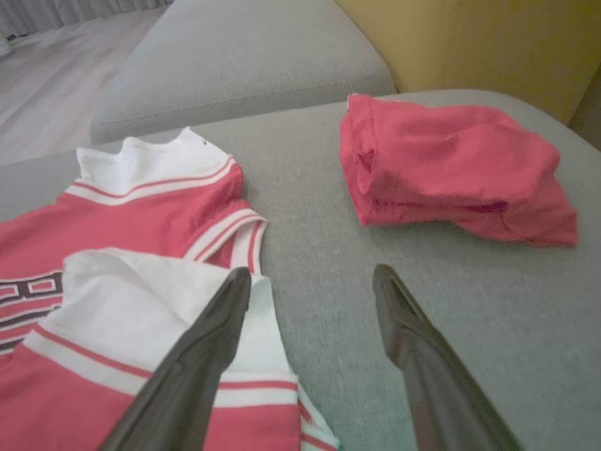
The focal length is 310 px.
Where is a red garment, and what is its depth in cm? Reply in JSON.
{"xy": [447, 163], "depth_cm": 20.7}
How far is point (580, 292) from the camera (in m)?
0.182
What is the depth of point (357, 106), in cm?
24.5
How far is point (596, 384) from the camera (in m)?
0.150
